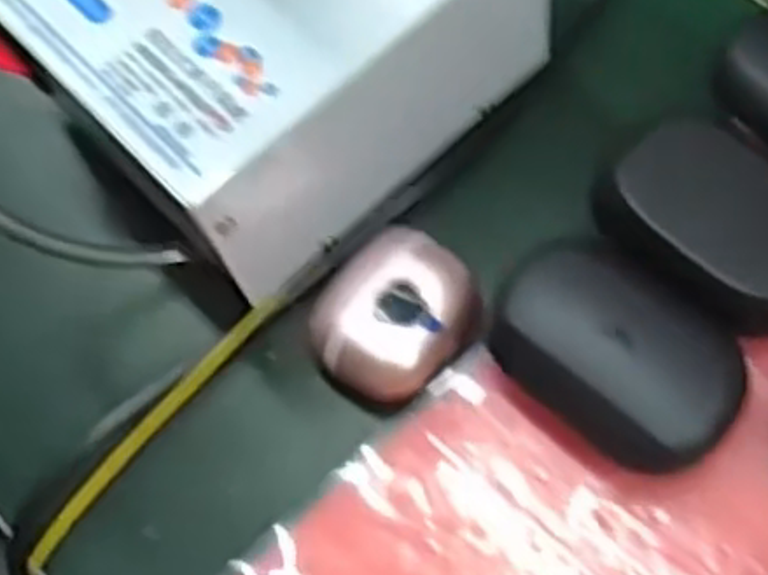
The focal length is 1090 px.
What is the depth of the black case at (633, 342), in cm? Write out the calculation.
Edge pixels: (507, 280), (723, 436)
Actual size ≈ 8.9 cm
Size in the image = √((723 - 507)² + (436 - 280)²) = 266 px
Depth = focal length · actual size / size in the image = 1090 · 8.9 / 266 = 36.5 cm
